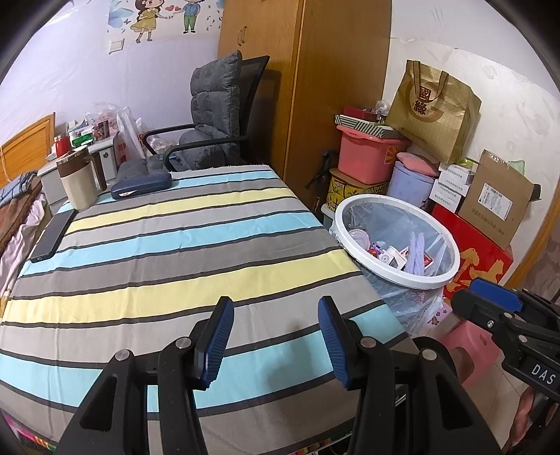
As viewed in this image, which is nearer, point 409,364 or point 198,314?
point 409,364

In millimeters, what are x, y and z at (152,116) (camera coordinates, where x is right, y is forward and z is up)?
(-728, 927, 751)

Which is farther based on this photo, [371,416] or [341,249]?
[341,249]

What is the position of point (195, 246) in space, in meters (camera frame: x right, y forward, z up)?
(-0.113, 0.281, -0.002)

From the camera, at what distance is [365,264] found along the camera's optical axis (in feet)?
0.88

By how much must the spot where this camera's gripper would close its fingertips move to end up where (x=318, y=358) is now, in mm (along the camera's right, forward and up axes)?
(38, 46, -69)

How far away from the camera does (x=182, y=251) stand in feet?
0.89

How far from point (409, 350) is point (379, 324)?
0.05 metres

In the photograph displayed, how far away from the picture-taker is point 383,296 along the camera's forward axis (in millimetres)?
278

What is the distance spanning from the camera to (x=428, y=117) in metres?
0.48

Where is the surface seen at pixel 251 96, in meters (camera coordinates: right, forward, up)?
(-0.083, 0.557, 0.469)

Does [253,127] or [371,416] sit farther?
[253,127]

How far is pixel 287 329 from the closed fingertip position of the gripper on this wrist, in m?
0.08

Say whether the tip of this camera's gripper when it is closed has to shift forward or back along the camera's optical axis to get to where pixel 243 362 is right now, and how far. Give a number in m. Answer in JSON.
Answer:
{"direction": "forward", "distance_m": 0.038}

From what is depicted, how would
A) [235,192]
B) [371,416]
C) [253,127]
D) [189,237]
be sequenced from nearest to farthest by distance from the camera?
[371,416]
[189,237]
[235,192]
[253,127]

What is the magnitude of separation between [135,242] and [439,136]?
0.84 metres

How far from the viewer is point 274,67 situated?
22.43 inches

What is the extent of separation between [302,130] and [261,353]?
749mm

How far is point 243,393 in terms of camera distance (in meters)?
0.14

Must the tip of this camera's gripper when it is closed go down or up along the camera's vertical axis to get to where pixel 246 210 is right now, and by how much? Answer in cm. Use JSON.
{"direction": "up", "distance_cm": 9.5}

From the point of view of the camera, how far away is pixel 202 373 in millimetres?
64

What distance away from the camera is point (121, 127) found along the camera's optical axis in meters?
0.76

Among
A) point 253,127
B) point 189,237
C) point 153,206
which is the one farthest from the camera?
point 253,127

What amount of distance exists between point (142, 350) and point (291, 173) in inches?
30.37

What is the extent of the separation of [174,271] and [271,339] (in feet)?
0.47

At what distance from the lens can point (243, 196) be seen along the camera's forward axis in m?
0.40

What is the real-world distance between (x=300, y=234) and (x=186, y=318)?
199mm
